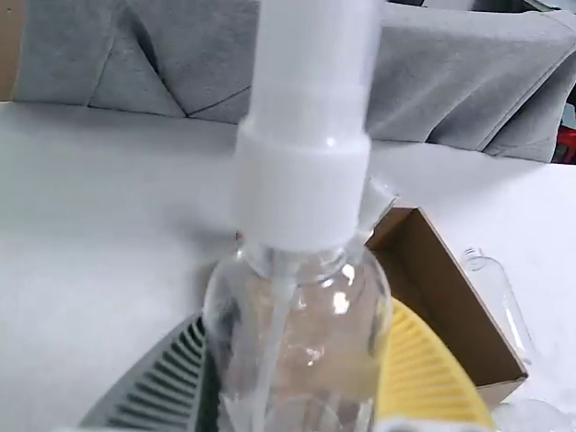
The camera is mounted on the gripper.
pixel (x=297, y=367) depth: 12.1 cm
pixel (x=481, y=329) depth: 27.7 cm
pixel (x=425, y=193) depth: 40.4 cm
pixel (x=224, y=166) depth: 40.2 cm
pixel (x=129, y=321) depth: 28.4 cm
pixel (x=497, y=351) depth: 26.3 cm
